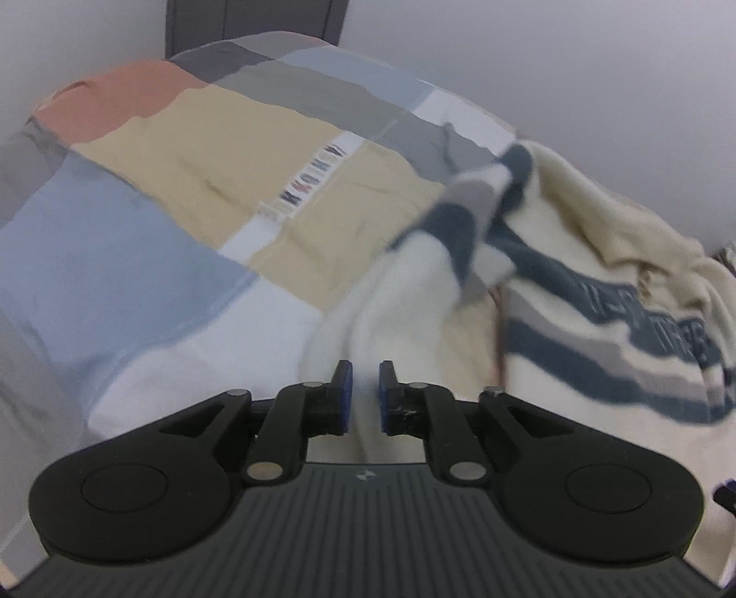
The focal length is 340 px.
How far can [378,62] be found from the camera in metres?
0.60

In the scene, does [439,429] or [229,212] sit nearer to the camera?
[439,429]

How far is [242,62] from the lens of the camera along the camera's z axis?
17.94 inches

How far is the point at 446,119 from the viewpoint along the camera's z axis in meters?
0.50

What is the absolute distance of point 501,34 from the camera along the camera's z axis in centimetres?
78.2

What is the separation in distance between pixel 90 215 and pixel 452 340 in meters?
0.33

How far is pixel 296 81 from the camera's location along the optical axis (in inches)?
17.88

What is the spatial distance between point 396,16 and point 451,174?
0.88 meters

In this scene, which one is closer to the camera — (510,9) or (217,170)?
(217,170)

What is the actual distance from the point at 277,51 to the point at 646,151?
1.13 meters

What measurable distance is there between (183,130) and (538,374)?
423 millimetres

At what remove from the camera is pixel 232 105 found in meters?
0.37

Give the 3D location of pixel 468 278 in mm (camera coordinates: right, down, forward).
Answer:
(81, -8, 268)

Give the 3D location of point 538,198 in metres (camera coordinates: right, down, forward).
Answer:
(0.207, -0.111, 0.371)

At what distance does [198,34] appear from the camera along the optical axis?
1.10 metres

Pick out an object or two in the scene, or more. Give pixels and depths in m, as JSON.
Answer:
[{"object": "bed", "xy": [138, 258], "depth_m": 0.222}]

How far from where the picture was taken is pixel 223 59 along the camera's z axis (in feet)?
1.47

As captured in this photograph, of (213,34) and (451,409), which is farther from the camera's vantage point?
(213,34)
